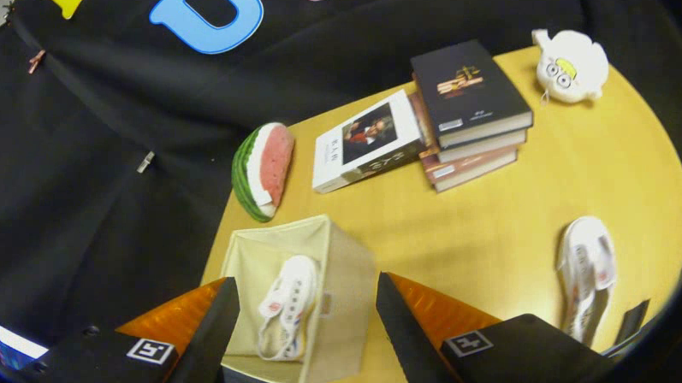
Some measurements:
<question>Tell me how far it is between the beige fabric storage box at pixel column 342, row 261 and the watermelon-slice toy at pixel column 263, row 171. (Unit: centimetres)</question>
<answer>roughly 35.1 cm</answer>
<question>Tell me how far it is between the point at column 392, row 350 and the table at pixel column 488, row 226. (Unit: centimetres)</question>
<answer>roughly 26.4 cm</answer>
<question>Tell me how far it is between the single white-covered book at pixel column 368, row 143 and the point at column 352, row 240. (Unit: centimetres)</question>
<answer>roughly 23.9 cm</answer>
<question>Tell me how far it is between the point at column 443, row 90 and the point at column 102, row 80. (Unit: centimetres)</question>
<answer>roughly 112.1 cm</answer>
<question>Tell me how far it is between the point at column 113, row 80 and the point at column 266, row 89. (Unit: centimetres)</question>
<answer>roughly 60.3 cm</answer>
